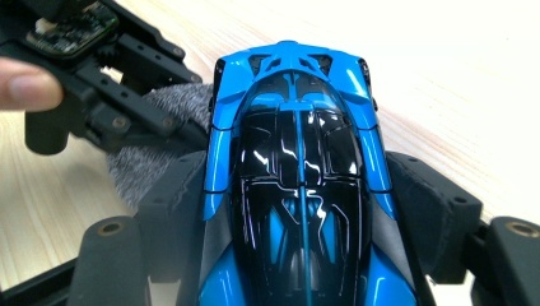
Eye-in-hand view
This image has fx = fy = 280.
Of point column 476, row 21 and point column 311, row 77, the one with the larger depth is point column 476, row 21.
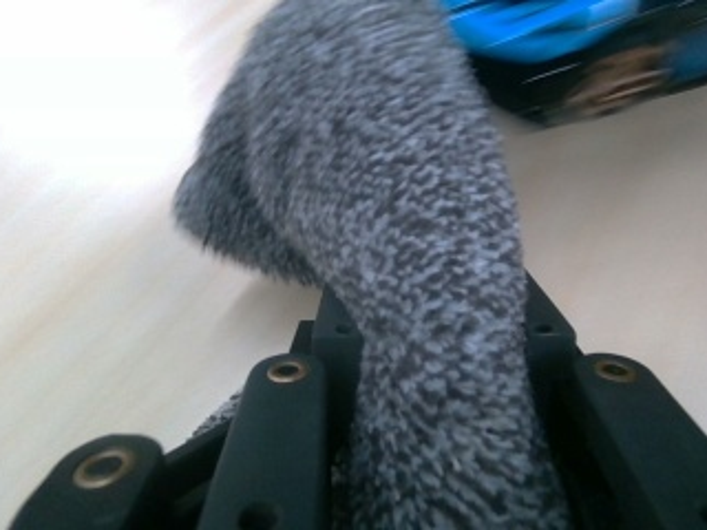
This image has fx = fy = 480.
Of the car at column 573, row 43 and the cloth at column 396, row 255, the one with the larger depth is the car.
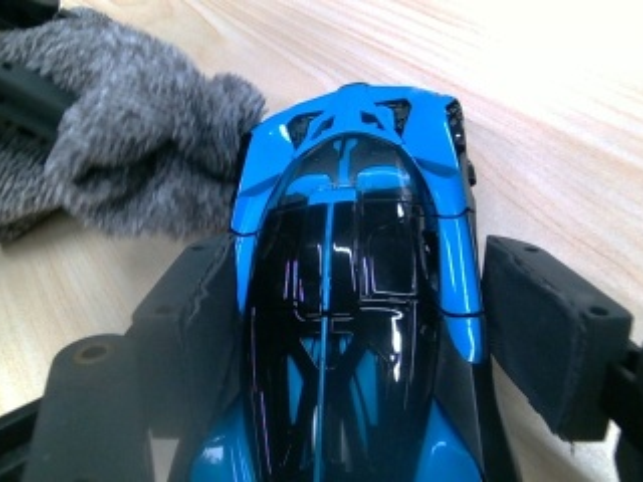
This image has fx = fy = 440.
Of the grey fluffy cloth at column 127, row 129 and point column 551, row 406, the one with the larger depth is the grey fluffy cloth at column 127, row 129.
